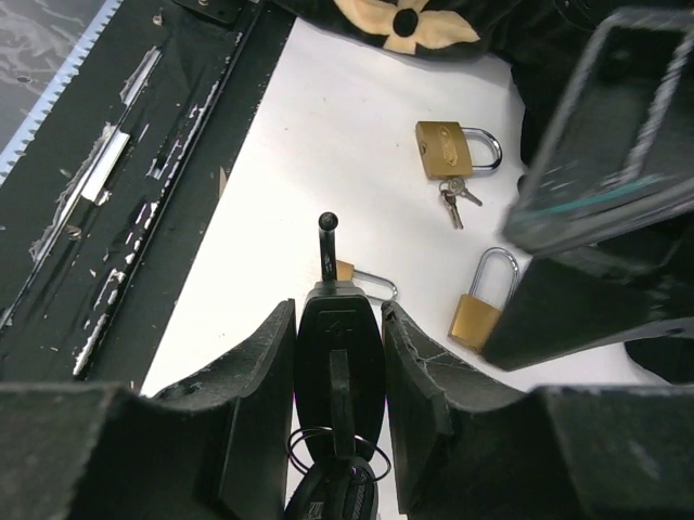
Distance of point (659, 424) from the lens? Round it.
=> 3 cm from the camera.
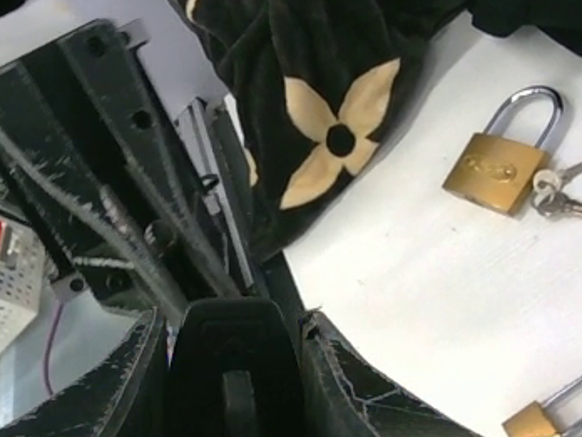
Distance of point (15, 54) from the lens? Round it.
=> 24 cm from the camera.
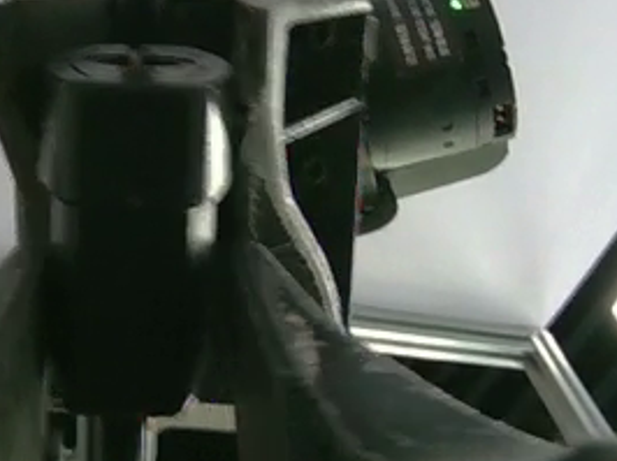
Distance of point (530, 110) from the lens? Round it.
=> 80 cm from the camera.
